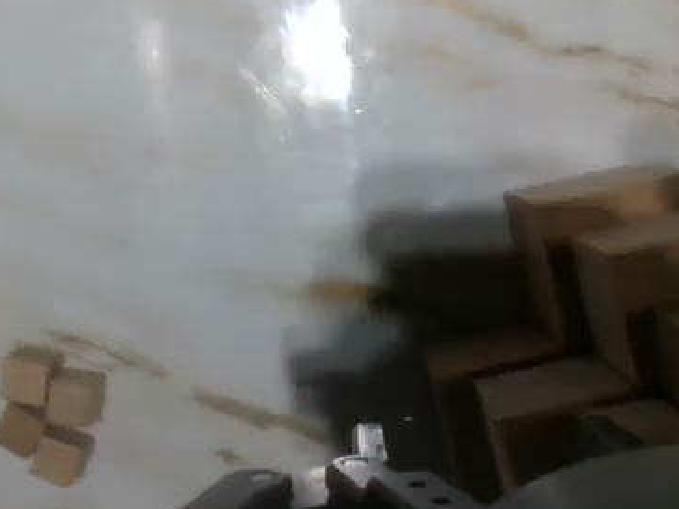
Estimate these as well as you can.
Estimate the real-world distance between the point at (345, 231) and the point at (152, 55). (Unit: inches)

Approx. 4.7 inches

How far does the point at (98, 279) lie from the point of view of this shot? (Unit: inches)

Approx. 15.6 inches

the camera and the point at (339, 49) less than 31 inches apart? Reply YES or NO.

YES

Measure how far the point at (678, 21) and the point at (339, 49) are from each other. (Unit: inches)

Approx. 5.9 inches

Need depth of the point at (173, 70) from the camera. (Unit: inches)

Approx. 15.1 inches

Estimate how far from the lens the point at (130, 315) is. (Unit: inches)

Approx. 15.7 inches

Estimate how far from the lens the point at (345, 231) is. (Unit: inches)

Approx. 15.4 inches

